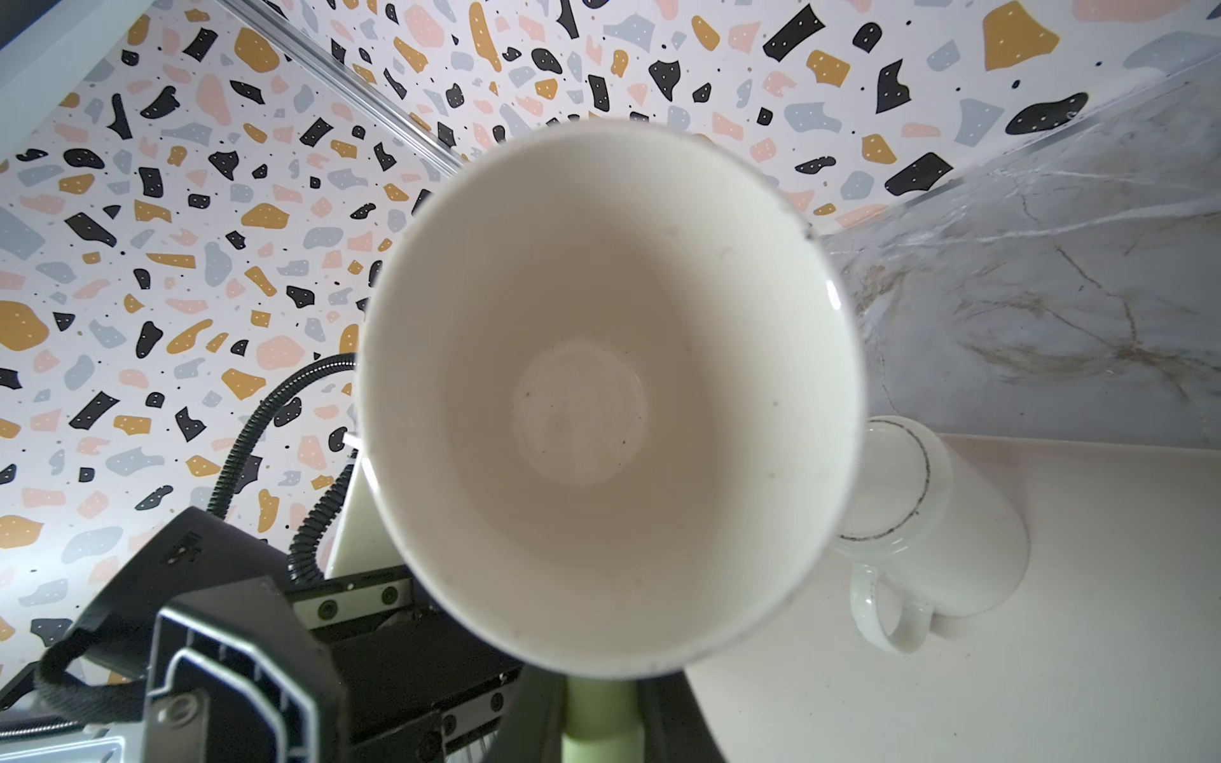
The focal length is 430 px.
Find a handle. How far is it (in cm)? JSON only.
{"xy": [905, 639], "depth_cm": 23.9}
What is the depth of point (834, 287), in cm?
6.6
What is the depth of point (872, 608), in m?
0.226
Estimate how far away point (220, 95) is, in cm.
67.6
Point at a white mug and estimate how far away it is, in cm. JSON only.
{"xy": [930, 531], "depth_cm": 20.8}
